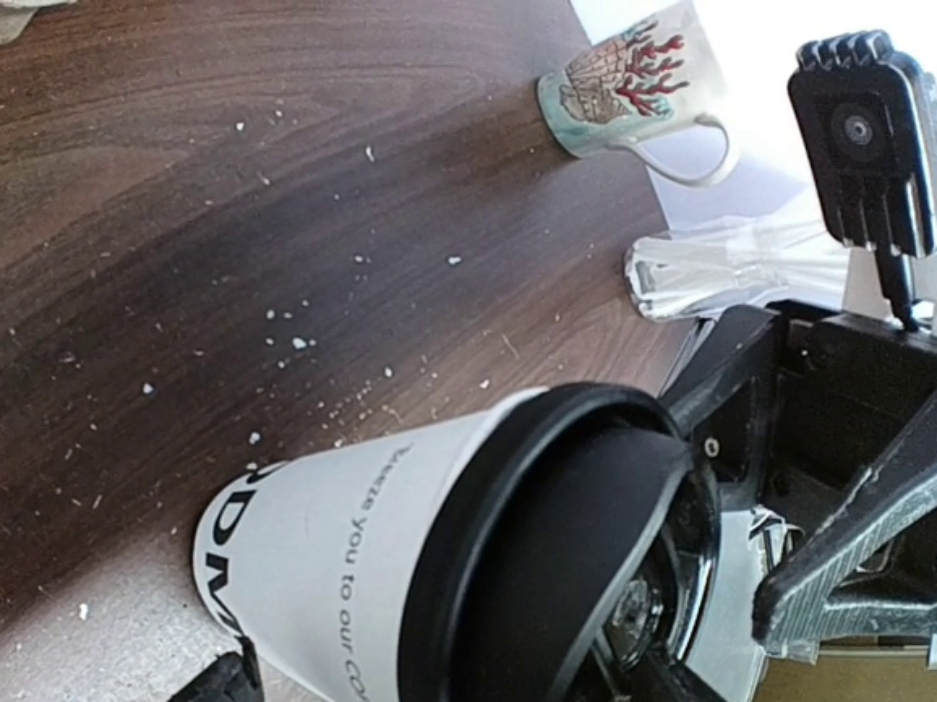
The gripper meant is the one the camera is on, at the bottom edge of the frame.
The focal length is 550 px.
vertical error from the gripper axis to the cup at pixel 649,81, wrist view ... Up 154mm.
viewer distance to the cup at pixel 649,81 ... 298mm.
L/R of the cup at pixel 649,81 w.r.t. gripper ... Right.
